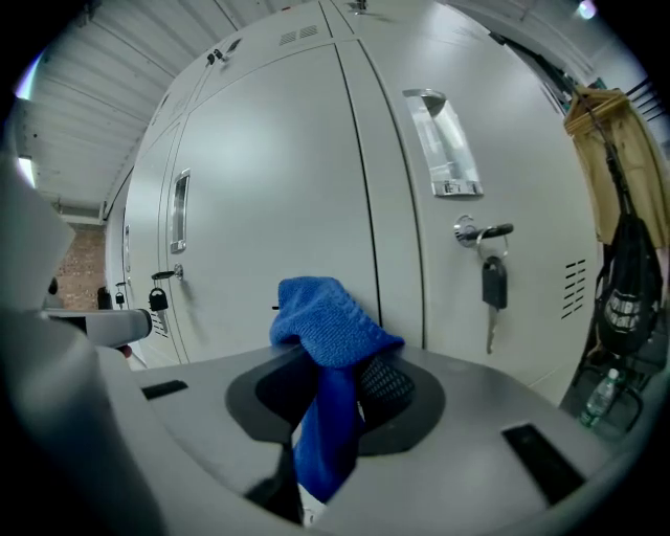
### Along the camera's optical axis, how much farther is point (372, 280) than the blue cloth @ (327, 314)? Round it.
Approximately 3 cm.

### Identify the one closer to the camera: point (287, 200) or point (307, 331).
Point (307, 331).

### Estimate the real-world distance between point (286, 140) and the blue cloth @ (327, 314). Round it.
Approximately 15 cm.

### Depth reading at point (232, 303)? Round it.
Approximately 13 cm.

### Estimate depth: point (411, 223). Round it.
Approximately 10 cm.

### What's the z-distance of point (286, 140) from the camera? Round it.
Approximately 12 cm.

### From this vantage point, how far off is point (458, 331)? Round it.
Approximately 10 cm.

